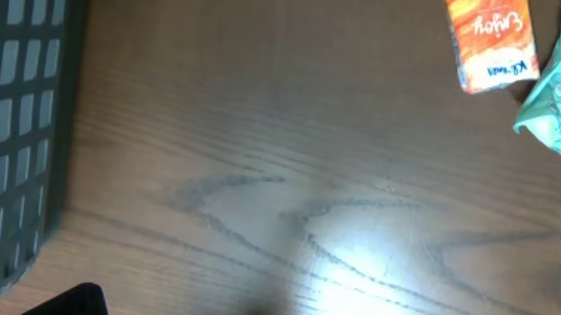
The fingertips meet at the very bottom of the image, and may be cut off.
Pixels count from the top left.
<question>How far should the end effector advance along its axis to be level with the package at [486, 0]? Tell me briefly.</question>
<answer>Estimated 25.3 centimeters.</answer>
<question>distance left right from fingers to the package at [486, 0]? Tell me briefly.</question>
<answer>Something like 9.8 centimeters to the right.</answer>
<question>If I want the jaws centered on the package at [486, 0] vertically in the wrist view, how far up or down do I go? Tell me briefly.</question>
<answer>You need 1.6 centimeters up.</answer>
